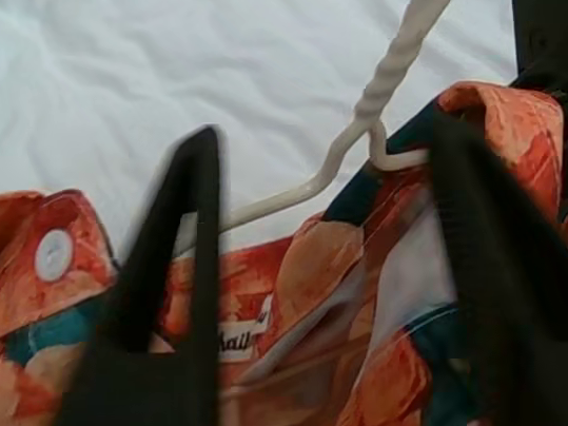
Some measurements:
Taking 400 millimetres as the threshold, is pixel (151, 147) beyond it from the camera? Yes
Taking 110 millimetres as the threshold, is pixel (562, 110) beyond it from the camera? Yes
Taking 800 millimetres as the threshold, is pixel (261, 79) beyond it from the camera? No
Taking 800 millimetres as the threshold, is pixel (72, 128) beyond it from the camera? No
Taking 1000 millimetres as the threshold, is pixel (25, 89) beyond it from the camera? No
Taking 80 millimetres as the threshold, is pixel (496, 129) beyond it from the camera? Yes
